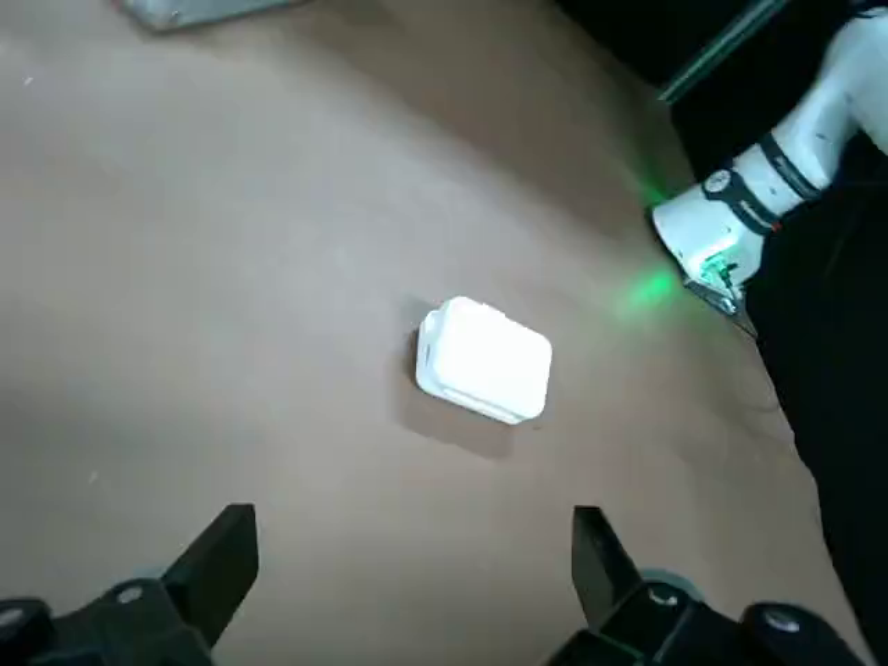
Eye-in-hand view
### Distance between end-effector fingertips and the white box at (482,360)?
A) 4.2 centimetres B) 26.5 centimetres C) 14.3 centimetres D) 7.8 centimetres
B) 26.5 centimetres

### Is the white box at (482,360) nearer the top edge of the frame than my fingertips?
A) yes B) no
A) yes

